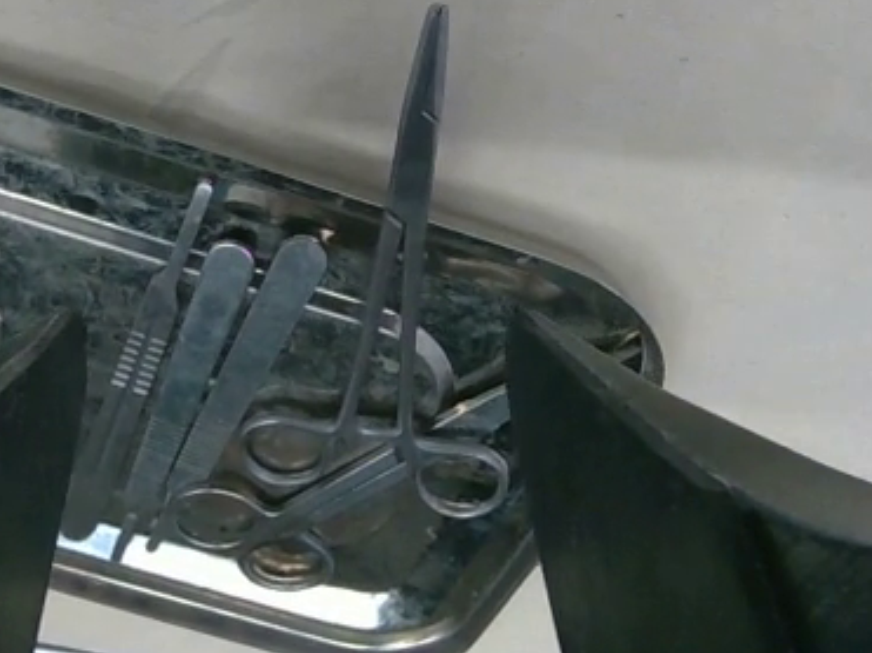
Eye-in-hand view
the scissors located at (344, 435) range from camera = 23.2 centimetres
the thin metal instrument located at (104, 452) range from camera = 24.8 centimetres
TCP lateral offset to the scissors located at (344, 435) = right by 1.2 centimetres
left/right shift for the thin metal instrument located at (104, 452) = left by 5.2 centimetres
